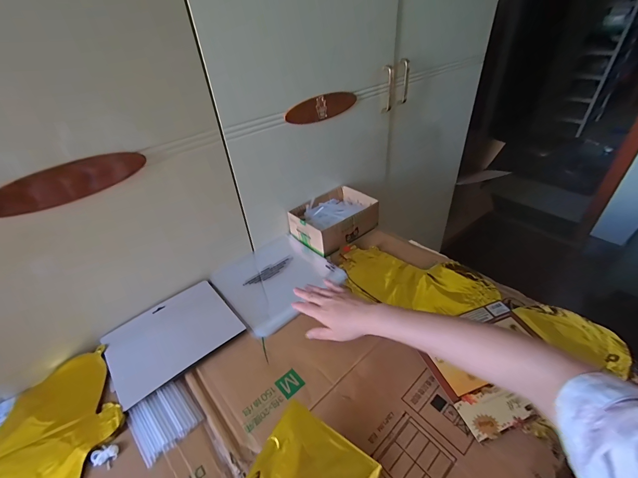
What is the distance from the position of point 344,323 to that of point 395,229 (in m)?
0.978

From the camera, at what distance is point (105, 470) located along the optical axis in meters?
0.365

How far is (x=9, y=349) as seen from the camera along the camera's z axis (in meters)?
0.447

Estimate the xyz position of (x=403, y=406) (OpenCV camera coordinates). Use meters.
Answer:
(0.115, 0.229, 0.403)

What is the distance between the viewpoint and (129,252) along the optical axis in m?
0.615

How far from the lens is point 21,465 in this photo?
0.370m

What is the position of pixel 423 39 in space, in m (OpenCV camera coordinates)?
(0.385, -0.738, 1.089)

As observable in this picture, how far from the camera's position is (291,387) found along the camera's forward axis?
1.416 ft

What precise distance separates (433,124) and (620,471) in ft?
3.864

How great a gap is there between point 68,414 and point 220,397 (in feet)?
0.798

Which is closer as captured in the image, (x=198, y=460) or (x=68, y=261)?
(x=198, y=460)

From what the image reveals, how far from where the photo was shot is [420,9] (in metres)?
1.100

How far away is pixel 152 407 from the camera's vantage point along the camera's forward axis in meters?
0.417

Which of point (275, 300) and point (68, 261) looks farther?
point (275, 300)

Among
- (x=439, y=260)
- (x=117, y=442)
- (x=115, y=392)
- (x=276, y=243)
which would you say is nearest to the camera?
(x=117, y=442)

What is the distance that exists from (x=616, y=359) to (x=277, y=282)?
62.6 centimetres

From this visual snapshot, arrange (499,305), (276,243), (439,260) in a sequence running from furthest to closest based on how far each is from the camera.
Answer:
(276,243), (439,260), (499,305)

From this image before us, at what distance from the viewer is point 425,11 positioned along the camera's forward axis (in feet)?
3.536

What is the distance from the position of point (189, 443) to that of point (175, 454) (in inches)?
0.75

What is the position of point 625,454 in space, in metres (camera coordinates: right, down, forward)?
(0.229, 0.161, 0.221)

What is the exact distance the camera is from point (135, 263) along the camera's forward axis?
618 mm

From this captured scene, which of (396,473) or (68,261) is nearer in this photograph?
(396,473)

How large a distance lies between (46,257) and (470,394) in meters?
0.716
